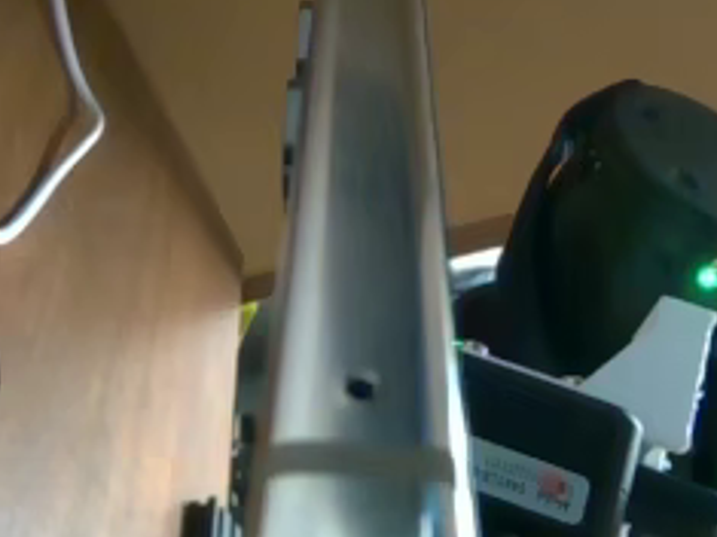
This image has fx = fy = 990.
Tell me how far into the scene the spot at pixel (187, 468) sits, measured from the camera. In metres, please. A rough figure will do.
Its depth is about 0.70 metres.

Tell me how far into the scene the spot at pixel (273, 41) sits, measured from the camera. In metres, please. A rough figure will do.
Its depth is about 0.84 metres.

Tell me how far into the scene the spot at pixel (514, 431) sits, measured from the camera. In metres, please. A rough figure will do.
Its depth is about 0.16 metres.

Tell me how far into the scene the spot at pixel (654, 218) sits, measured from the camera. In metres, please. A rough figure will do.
Its depth is about 0.22 metres.

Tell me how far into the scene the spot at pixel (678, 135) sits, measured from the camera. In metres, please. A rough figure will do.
Its depth is about 0.24 metres.

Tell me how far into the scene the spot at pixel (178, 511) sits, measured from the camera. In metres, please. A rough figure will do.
Its depth is about 0.67 metres.

